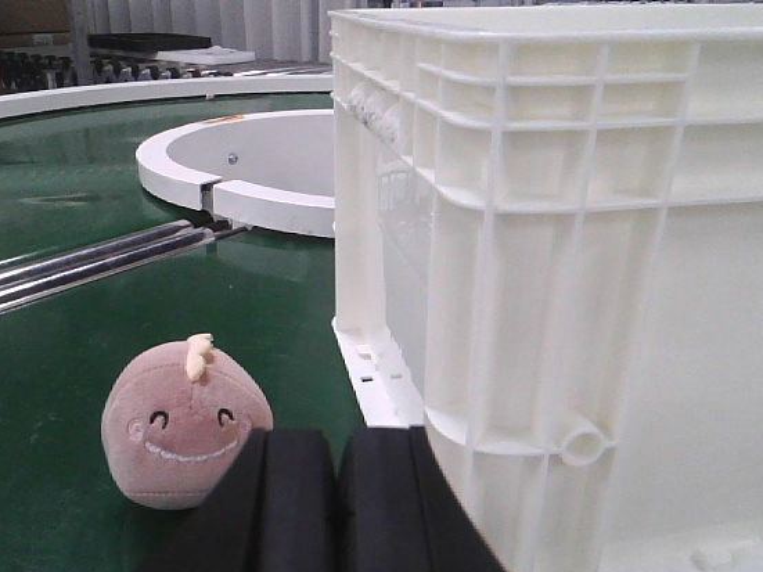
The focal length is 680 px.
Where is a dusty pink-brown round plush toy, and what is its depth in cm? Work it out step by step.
Location: (182, 412)
Edges: (116, 483), (232, 360)
Size in the image = sqrt((232 - 116)^2 + (483 - 360)^2) = 169 px
Physical size ≈ 7.7 cm
Depth = focal length * physical size / size in the image = 680 * 7.7 / 169 = 31.0 cm
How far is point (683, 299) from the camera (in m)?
0.230
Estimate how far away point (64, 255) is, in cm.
67.2
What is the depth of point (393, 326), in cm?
44.3
